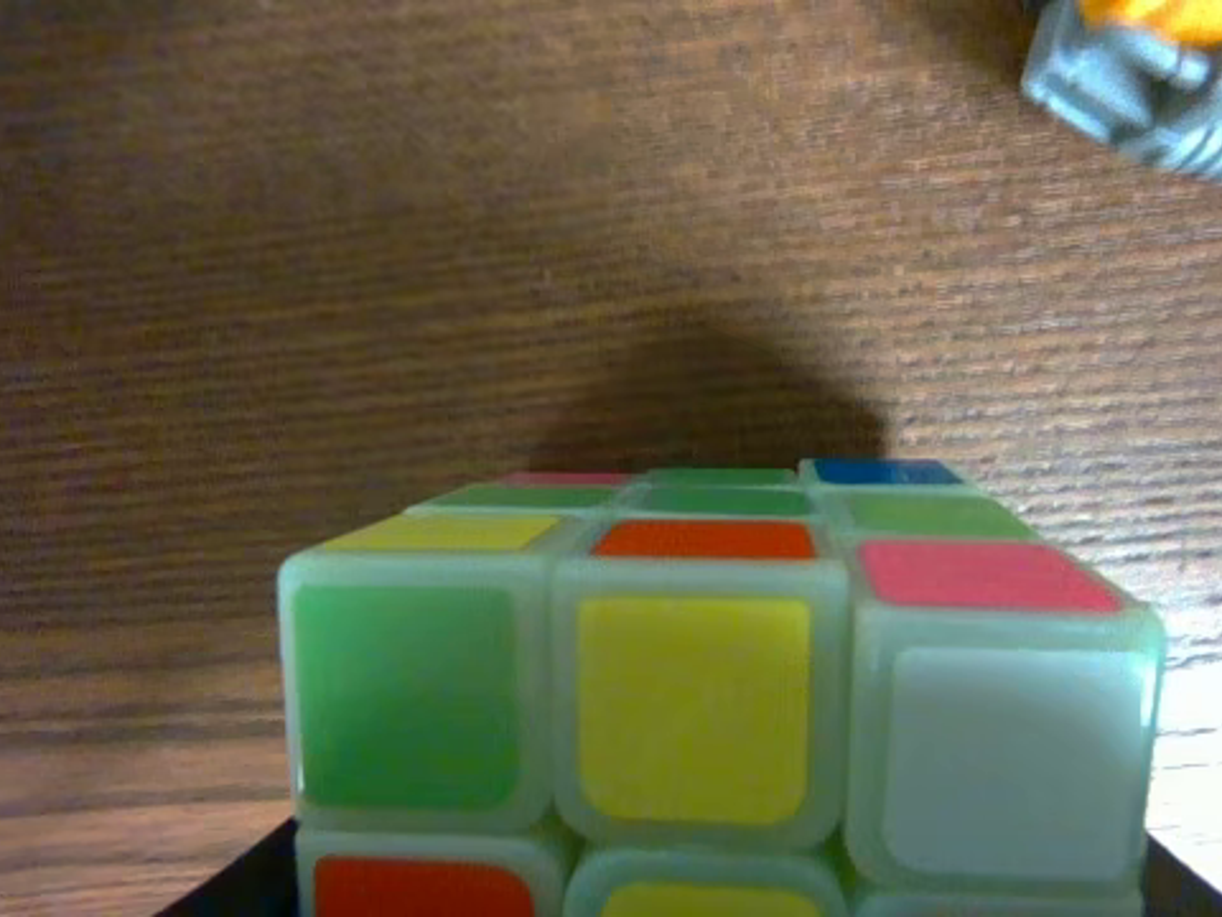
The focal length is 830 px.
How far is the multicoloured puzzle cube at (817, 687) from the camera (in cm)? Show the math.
Actual size ≈ 6.0 cm
Edges: (286, 687), (1157, 687)
Size in the image = 1157 − 286 = 871 px
Distance from the camera = focal length × actual size ÷ size in the image = 830 × 6.0 ÷ 871 = 5.7 cm
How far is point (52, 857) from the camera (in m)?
0.120
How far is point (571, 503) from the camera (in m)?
0.082
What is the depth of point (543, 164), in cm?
10.6
